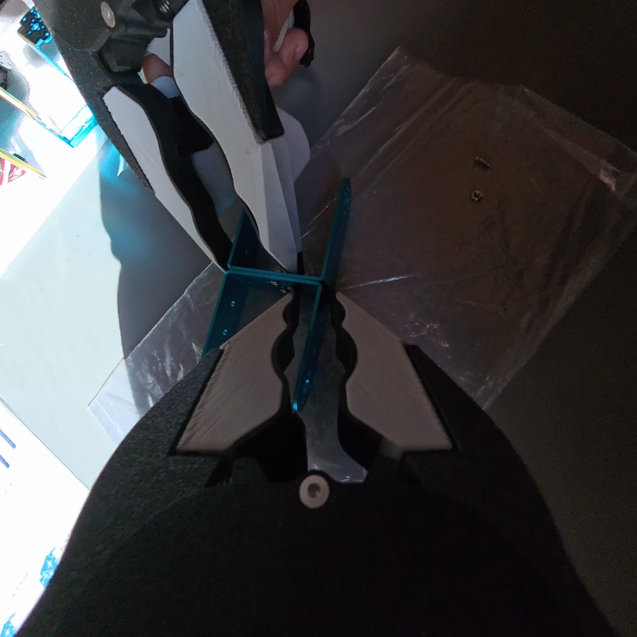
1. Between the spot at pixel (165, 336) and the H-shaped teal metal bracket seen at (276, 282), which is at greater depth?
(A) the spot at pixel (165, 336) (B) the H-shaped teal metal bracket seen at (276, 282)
(A)
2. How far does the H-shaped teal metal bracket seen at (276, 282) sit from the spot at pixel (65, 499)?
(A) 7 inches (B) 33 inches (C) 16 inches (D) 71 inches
(A)
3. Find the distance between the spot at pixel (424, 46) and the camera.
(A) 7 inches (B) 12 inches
(A)
